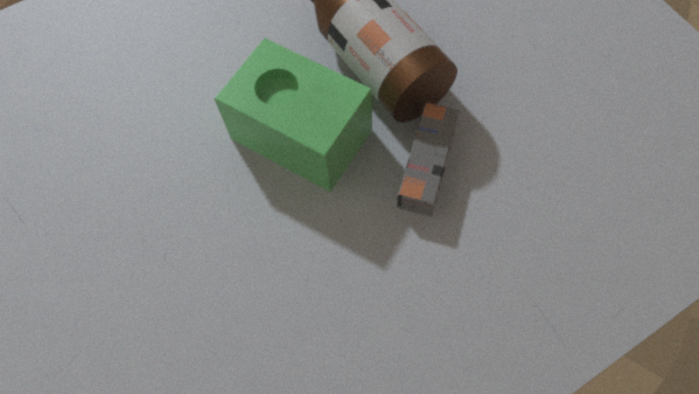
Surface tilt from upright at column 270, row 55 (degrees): 90
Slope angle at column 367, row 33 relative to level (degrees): 29
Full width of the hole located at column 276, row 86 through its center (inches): 1
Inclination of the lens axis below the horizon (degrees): 66
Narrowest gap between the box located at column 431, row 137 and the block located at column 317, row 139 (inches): 1
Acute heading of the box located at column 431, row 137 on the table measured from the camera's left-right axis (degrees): 73
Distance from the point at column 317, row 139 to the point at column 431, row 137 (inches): 3
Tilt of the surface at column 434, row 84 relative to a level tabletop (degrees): 90
